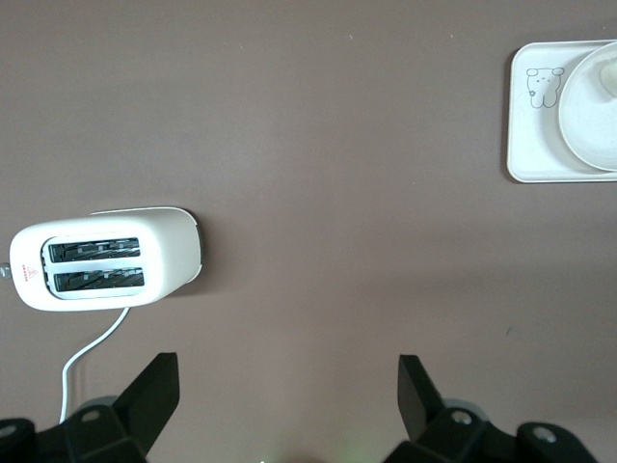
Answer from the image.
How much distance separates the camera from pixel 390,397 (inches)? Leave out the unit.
27.1
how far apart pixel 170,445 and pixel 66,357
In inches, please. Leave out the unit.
10.2
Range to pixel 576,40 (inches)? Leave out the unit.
23.5
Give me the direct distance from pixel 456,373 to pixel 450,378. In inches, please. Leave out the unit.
0.5
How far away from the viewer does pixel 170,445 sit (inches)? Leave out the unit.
28.2
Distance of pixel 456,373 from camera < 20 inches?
nope
